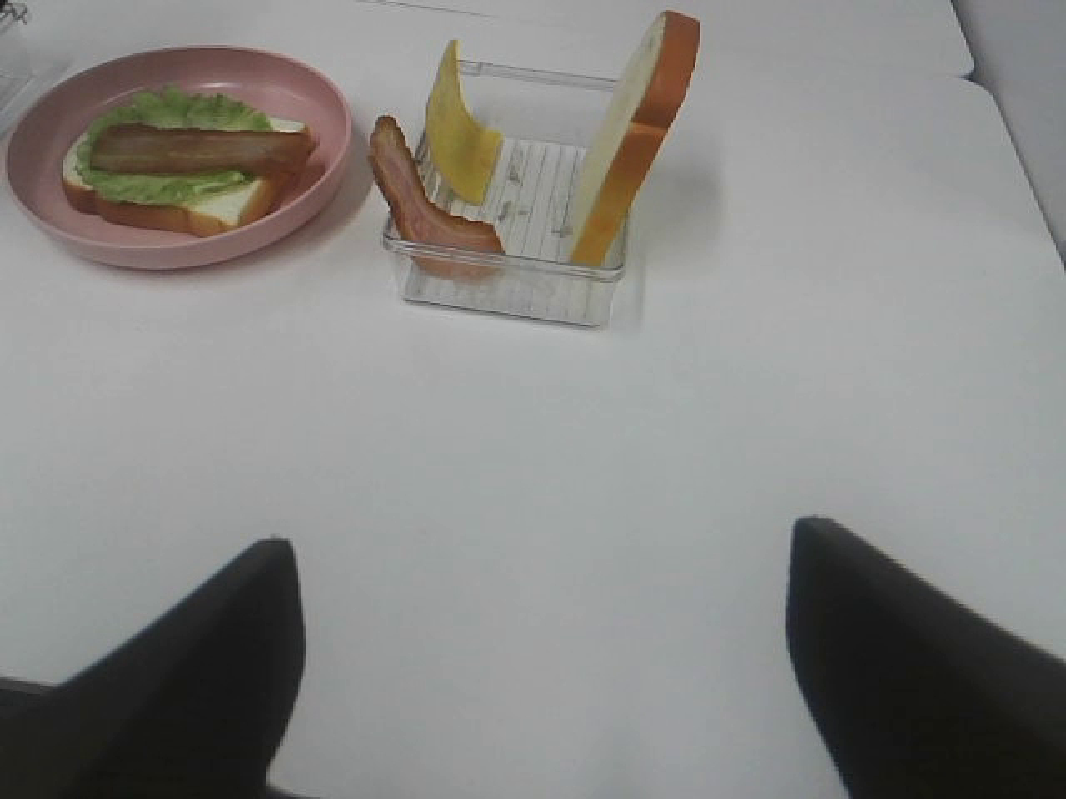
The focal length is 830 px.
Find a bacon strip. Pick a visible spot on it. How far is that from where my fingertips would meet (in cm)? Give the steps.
Where the fingertips would meet: pixel (535, 586), depth ≈ 12.0 cm
Bacon strip: pixel (135, 148), depth ≈ 50.8 cm
Ahead = object depth - fingertip depth = 50.8 - 12.0 = 38.8 cm
Right of the fingertips ≈ -24.1 cm
Down from the fingertips ≈ -16.5 cm
Distance = √(ahead² + right² + down²) = √(38.8² + (-24.1)² + (-16.5)²) = 48.6 cm
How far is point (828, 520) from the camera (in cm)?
40.2
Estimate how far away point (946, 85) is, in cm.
65.6
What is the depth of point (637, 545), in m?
0.387
